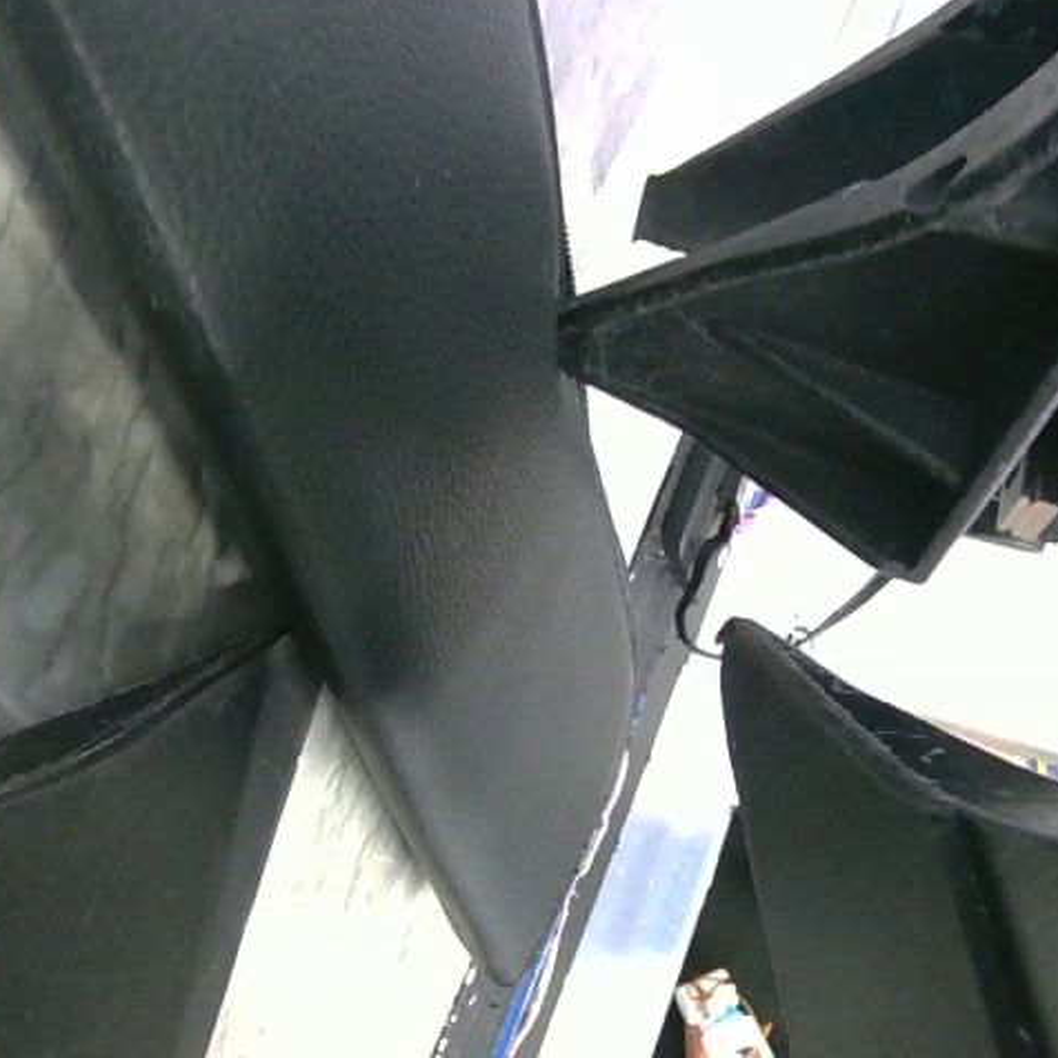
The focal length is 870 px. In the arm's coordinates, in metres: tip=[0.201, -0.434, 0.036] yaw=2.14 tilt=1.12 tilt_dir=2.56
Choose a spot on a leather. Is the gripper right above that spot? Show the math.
Leather: pixel (321, 178)
Spot straight below the gripper: (429, 609)
Error right in the picture ~ -0.012 m
Error up in the picture ~ 0.073 m
Picture right, in the arm's axes = (cos(yaw), sin(yaw)) = (cos(2.14), sin(2.14)) = (-0.539, 0.842)
Picture up, in the arm's axes = (-sin(yaw), cos(yaw)) = (-0.842, -0.539)
Move = error right * picture right + error up * picture up = -0.012 * (-0.539, 0.842) + 0.073 * (-0.842, -0.539) = (-0.055, -0.049) m
Goal = tip + move = (0.201, -0.434) + (-0.055, -0.049) = (0.146, -0.483) m
Length of the move = sqrt((-0.055)**2 + (-0.049)**2) = 0.074 m
Lined up (within 0.02 m)? 0.074 >= 0.02, so no
